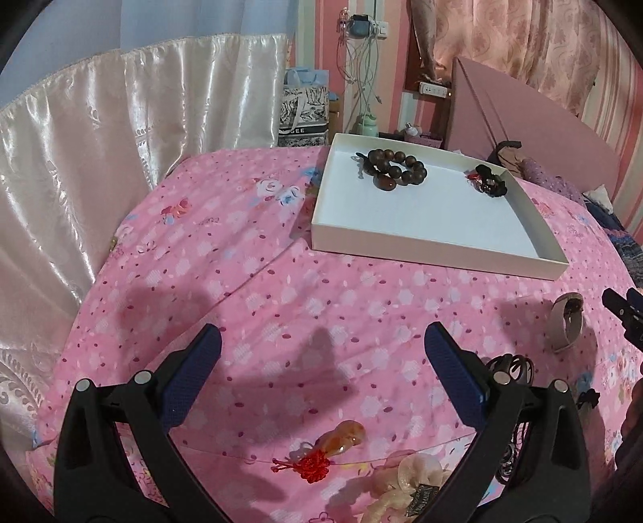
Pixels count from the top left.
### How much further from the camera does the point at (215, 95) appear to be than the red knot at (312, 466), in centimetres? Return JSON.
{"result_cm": 31}

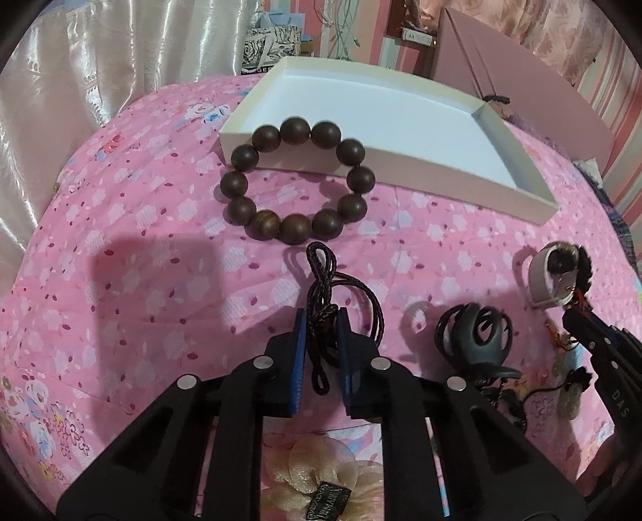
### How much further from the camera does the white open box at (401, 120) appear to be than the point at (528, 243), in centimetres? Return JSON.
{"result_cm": 8}

